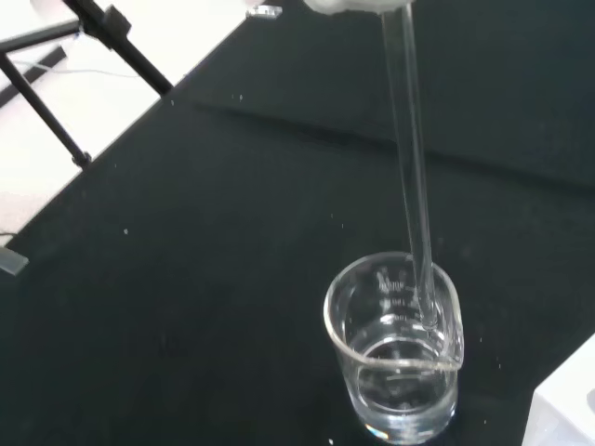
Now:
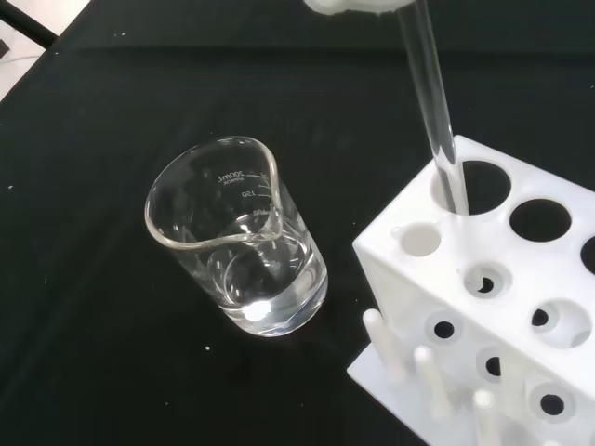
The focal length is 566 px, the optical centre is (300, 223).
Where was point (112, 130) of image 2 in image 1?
[230, 192]
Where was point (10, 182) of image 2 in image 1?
[125, 224]
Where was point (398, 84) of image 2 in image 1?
[524, 204]
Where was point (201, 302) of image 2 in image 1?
[323, 389]
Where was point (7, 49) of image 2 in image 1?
[64, 56]
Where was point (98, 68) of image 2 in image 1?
[216, 125]
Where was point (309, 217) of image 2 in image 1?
hidden
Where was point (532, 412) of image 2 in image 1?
out of view
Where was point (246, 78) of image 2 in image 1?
[367, 166]
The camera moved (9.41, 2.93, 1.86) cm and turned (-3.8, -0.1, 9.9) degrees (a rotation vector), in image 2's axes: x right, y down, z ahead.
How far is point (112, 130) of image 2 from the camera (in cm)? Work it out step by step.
Same point in image 1: (230, 192)
Lens distortion: small
With the camera's turn undone = (230, 192) rotated by (3.8, 0.1, -9.9) degrees = (223, 167)
Parallax in x = 223 - 112 = 111 px
Pixels from centre = 223 - 300 = -77 px
Depth = (focal length * move right - pixels from centre * move ahead) / parallax = (566 * 9.41 - (-77) * 1.86) / 111 = (5326.06 - (-143.22)) / 111 = 5469.28 / 111 = 49.3 cm
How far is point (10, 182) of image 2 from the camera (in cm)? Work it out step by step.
Same point in image 1: (125, 224)
Lens distortion: small
With the camera's turn undone = (125, 224) rotated by (3.8, 0.1, -9.9) degrees = (126, 217)
Parallax in x = 126 - 10 = 116 px
Pixels from centre = 126 - 300 = -174 px
Depth = (focal length * move right - pixels from centre * move ahead) / parallax = (566 * 9.41 - (-174) * 1.86) / 116 = (5326.06 - (-323.64)) / 116 = 5649.7 / 116 = 48.7 cm
